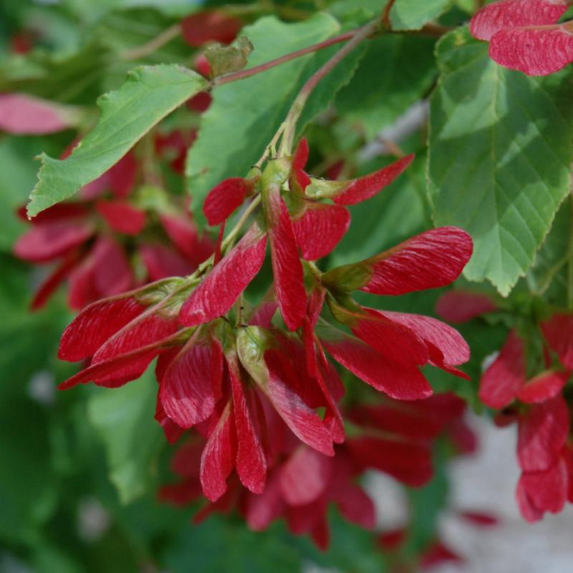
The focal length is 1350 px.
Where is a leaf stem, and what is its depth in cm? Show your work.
Position in the image: (281, 59)
Edge pixels: (213, 84), (359, 28)
Span in pixels = sqrt((359 - 213)^2 + (84 - 28)^2) = 156 px
Physical span ≈ 2.9 cm
Distance from the camera = focal length * physical span / span in pixels = 1350 * 2.9 / 156 = 25.1 cm
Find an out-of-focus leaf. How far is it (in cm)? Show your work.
Position in the image: (262, 102)
Edge pixels: (189, 190), (332, 17)
Span in pixels = sqrt((332 - 189)^2 + (190 - 17)^2) = 224 px
Physical span ≈ 4.7 cm
Distance from the camera = focal length * physical span / span in pixels = 1350 * 4.7 / 224 = 28.3 cm
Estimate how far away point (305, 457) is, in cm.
31.8
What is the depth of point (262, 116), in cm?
28.0
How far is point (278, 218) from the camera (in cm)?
21.8
